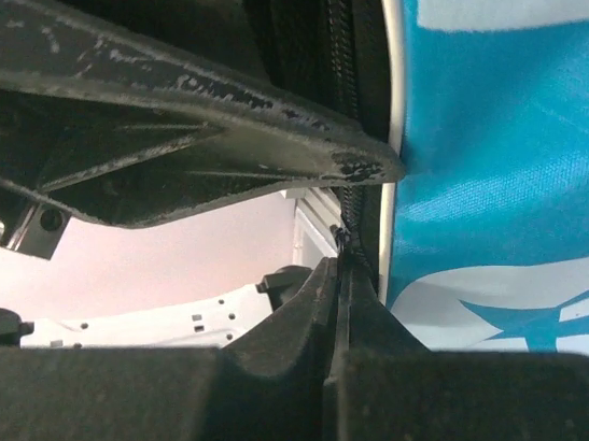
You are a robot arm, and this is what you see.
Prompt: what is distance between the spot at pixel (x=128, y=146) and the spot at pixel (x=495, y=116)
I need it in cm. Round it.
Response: 8cm

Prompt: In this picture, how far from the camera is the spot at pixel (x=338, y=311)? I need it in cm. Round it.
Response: 10cm

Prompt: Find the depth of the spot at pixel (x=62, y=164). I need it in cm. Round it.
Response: 11cm

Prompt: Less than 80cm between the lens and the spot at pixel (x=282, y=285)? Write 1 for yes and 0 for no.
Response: 1

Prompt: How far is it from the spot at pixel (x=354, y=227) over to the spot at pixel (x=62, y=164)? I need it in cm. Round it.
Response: 7cm

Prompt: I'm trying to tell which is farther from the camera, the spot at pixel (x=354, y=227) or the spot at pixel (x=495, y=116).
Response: the spot at pixel (x=354, y=227)

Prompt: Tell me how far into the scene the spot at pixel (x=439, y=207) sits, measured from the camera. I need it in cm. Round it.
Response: 12cm

